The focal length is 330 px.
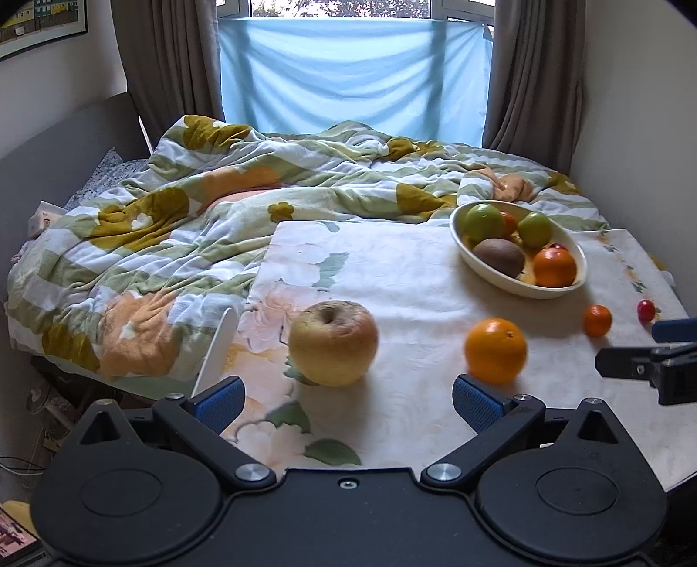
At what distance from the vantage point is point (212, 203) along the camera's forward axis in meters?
0.824

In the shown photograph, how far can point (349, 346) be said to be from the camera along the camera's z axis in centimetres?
22.8

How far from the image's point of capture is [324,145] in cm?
93.4

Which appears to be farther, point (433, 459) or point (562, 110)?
point (562, 110)

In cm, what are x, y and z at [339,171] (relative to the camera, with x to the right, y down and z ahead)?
(-2.8, -39.1, 90.4)

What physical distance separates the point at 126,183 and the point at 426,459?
1092 mm

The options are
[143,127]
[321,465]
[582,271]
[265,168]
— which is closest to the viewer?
[321,465]

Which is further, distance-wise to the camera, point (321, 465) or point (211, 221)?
point (211, 221)

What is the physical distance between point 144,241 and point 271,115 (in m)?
0.992

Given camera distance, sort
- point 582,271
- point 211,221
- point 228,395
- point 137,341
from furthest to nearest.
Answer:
point 211,221 > point 137,341 > point 582,271 > point 228,395

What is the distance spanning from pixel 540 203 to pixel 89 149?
164.5cm

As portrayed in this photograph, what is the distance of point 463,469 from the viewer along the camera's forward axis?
6.2 cm

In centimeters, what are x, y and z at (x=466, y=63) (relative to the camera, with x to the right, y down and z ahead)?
(54.8, -112.0, 113.5)

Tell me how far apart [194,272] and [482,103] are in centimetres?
148.5

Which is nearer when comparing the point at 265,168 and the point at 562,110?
the point at 265,168

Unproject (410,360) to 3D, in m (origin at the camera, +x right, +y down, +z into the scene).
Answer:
(0.054, 0.049, 0.281)

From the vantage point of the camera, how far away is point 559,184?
977 mm

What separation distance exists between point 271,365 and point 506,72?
4.892 ft

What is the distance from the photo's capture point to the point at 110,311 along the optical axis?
57.4 centimetres

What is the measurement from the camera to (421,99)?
1291 millimetres

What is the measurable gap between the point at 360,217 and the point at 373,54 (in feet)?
3.204

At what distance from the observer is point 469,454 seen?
0.220ft

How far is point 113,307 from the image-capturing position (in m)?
0.582
